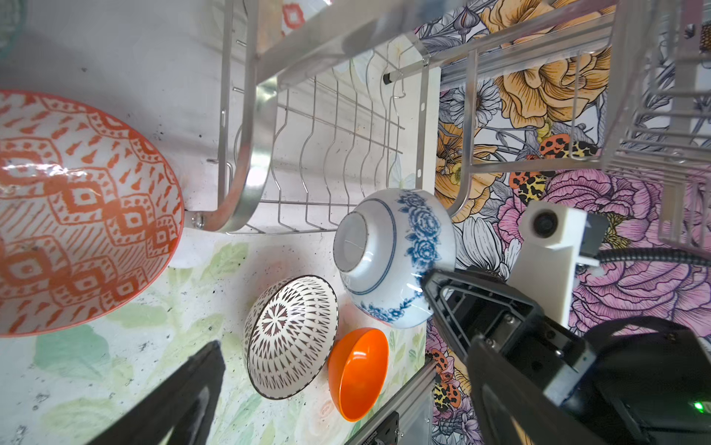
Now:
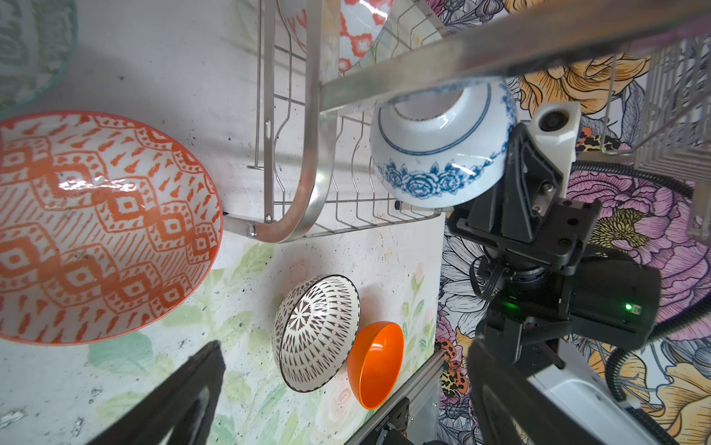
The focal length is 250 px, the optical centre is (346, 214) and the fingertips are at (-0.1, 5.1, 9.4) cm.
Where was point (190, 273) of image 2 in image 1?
[147, 267]
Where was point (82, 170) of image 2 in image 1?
[34, 158]
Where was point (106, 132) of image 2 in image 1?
[56, 117]
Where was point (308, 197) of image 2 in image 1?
[245, 177]
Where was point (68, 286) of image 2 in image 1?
[11, 278]
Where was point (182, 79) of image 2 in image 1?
[149, 74]
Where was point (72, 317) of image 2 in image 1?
[10, 309]
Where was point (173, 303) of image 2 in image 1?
[126, 296]
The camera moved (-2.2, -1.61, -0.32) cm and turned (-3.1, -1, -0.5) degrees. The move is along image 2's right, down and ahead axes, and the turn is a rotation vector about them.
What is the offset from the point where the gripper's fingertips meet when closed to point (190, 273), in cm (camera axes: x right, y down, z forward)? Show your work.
Same point in image 1: (147, 267)
Lens distortion: small
Corrected for the turn = (147, 267) rotated by (3.1, 1, 0.5) degrees = (156, 251)
Shift in x = 156 - 190 = -34 px
Pixels from centre = 156 - 346 = -190 px
Depth = (focal length * move right - pixels from centre * move ahead) / shift = (250 * (-2.2) - (-190) * (-0.32)) / (-34) = (-550 - 60.8) / (-34) = -610.8 / (-34) = 18.0 cm
Right of the camera ~ -11.2 cm
Down from the camera ~ 4.0 cm
From the fingertips = (right, down, depth) - fingertips = (-11.2, 4.0, 18.0) - (-0.1, 5.1, 9.4) = (-11.1, -1.1, 8.6) cm
If I closed now, would that point be between the fingertips? no
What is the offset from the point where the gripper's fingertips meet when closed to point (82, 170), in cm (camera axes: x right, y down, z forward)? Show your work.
Same point in image 1: (34, 158)
Lens distortion: small
Corrected for the turn = (34, 158) rotated by (3.1, 1, 0.5) degrees = (41, 142)
Shift in x = 41 - 82 = -41 px
Pixels from centre = 41 - 346 = -305 px
Depth = (focal length * move right - pixels from centre * move ahead) / shift = (250 * (-2.2) - (-305) * (-0.32)) / (-41) = (-550 - 97.6) / (-41) = -647.6 / (-41) = 15.8 cm
Right of the camera ~ -16.7 cm
Down from the camera ~ -2.6 cm
From the fingertips = (right, down, depth) - fingertips = (-16.7, -2.6, 15.8) - (-0.1, 5.1, 9.4) = (-16.6, -7.7, 6.4) cm
If I closed now, would that point be between the fingertips? no
